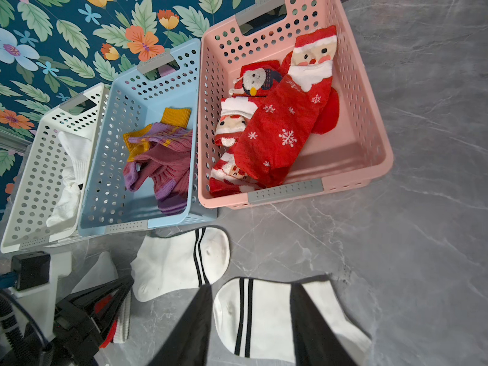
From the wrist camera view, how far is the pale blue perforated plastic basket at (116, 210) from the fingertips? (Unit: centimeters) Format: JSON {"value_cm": 36.1}
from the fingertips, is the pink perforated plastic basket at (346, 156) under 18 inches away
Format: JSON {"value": true}
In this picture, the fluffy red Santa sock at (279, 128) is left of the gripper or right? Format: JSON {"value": "right"}
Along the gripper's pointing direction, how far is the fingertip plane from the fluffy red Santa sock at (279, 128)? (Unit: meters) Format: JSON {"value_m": 0.214}
